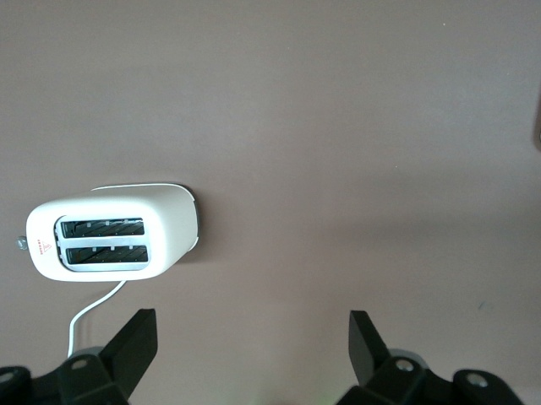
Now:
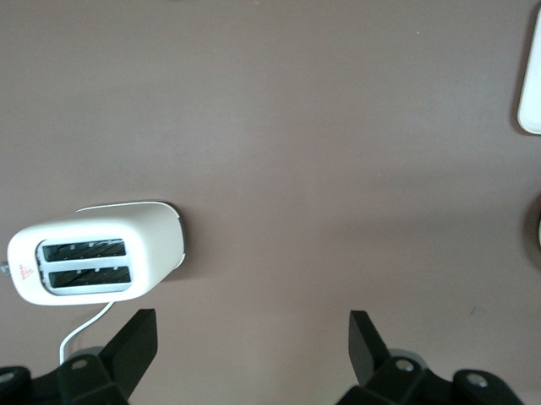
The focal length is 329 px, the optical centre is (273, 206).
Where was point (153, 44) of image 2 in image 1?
[175, 24]
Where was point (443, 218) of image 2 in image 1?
[457, 213]
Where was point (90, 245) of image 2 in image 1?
[107, 223]
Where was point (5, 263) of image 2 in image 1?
[23, 238]
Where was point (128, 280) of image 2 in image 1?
[145, 259]
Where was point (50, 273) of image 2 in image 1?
[67, 249]
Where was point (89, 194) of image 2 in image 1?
[104, 173]
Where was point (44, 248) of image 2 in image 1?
[62, 224]
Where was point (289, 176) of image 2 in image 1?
[306, 164]
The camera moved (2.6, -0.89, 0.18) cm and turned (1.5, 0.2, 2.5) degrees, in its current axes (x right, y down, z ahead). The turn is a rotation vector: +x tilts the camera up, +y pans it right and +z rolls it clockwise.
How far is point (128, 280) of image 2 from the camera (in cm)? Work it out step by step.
Match in image 1: (145, 259)
Lens distortion: small
With the camera's turn undone = (145, 259) rotated by (-1.5, -0.2, -2.5) degrees = (146, 274)
Disparity in x = 146 − 128 = 18 px
Pixels from centre = 146 − 273 = -127 px
Depth = (focal length × move right − pixels from centre × move ahead) ÷ disparity = (329 × 2.6 − (-127) × 0.18) ÷ 18 = (855.4 − (-22.86)) ÷ 18 = 878.26 ÷ 18 = 48.8 cm
